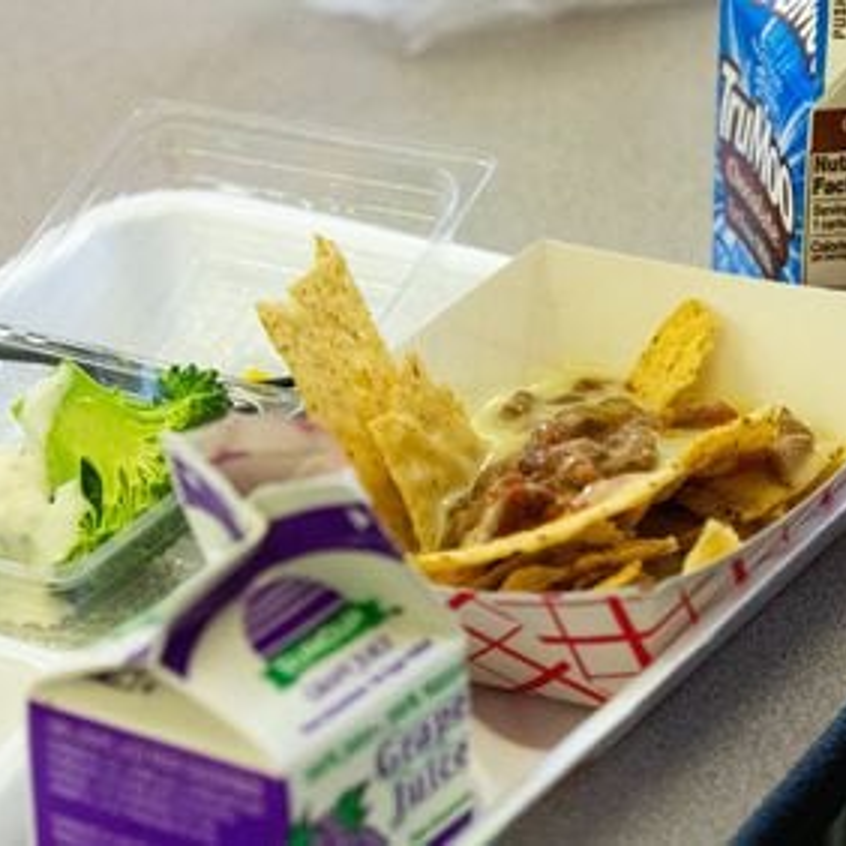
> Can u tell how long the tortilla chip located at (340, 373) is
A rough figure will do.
7cm.
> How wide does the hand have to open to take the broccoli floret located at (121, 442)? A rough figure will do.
4cm.
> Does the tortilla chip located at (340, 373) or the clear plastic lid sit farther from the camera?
The clear plastic lid.
